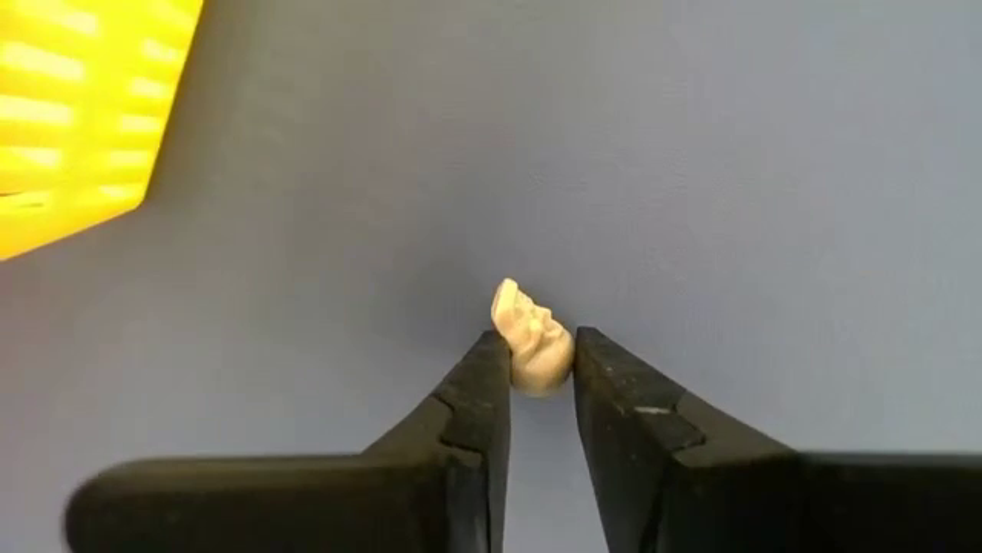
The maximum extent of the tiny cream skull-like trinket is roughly 2.4 centimetres.
